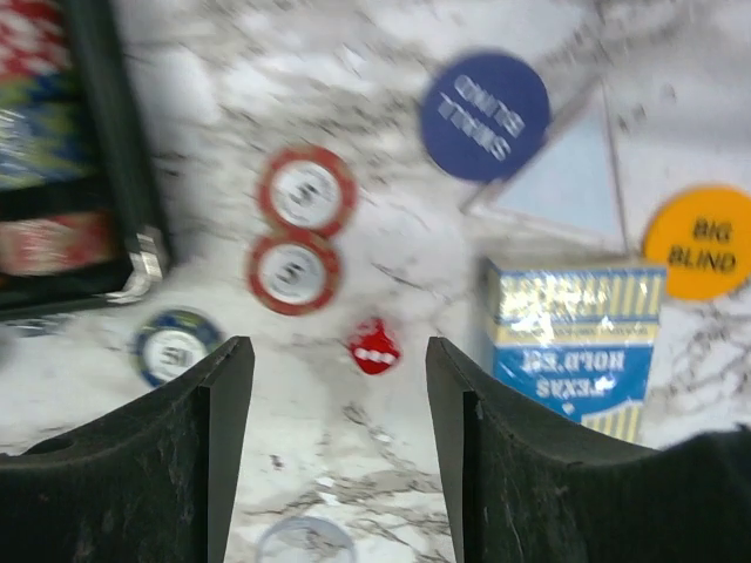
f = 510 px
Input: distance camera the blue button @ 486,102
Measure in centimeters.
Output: approximately 18.9cm
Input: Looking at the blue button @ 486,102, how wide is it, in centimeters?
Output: approximately 4.7cm
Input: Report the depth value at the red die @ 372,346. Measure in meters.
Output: approximately 0.211m
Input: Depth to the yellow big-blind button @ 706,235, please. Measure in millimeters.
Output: approximately 206mm
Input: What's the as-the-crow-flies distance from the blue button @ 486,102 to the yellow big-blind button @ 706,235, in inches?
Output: approximately 4.2in
